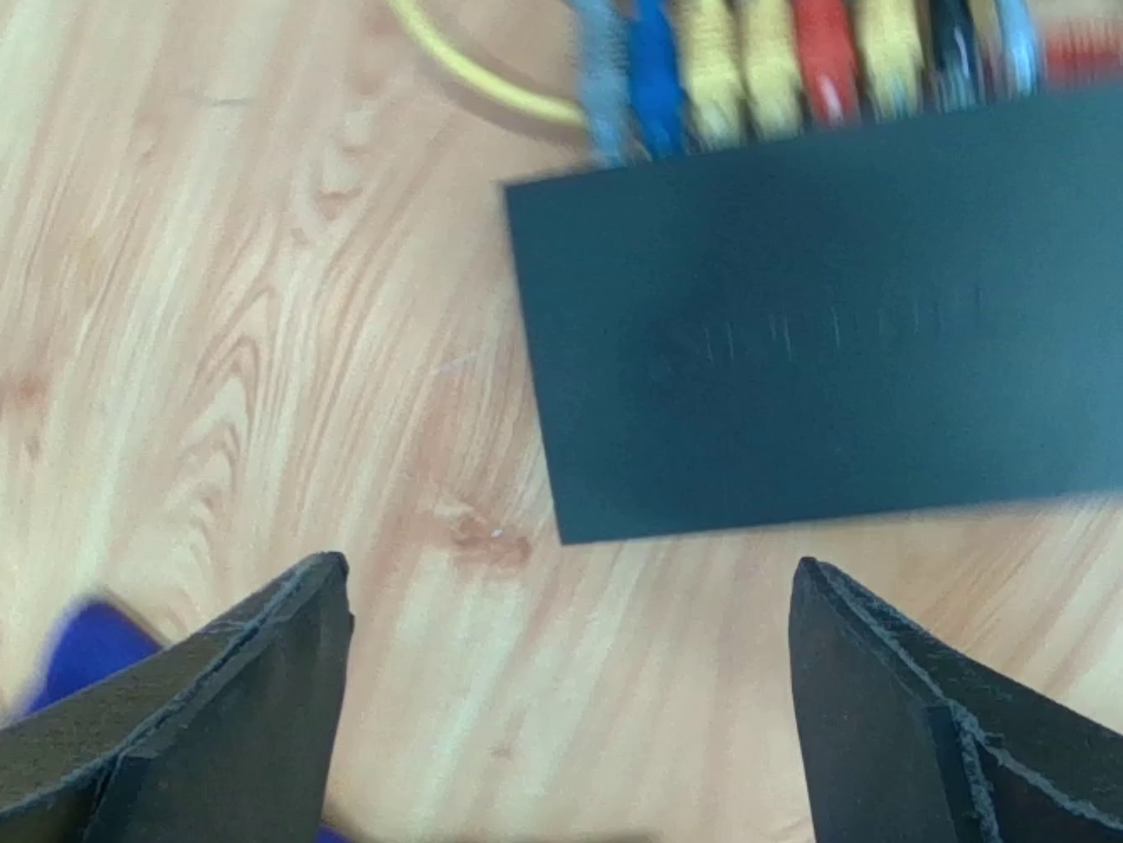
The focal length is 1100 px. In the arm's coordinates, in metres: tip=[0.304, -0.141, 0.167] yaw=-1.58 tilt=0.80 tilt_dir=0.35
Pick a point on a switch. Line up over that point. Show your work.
Switch: at (1024, 217)
Going straight down, the gripper lands at: (764, 456)
Offset right in the picture ≈ 0.059 m
Offset up in the picture ≈ 0.060 m
Picture right, in the arm's axes = (cos(yaw), sin(yaw)) = (cos(-1.58), sin(-1.58)) = (-0.009, -1.000)
Picture up, in the arm's axes = (-sin(yaw), cos(yaw)) = (1.000, -0.009)
Move = offset right × picture right + offset up × picture up = 0.059 × (-0.009, -1.000) + 0.060 × (1.000, -0.009) = (0.059, -0.060) m
New position = tip + move = (0.304, -0.141) + (0.059, -0.060) = (0.363, -0.201) m
Length of the move = √(0.059² + (-0.060)²) = 0.084 m
Lined up to begin with (within 0.02 m)? 0.084 ≥ 0.02, so no
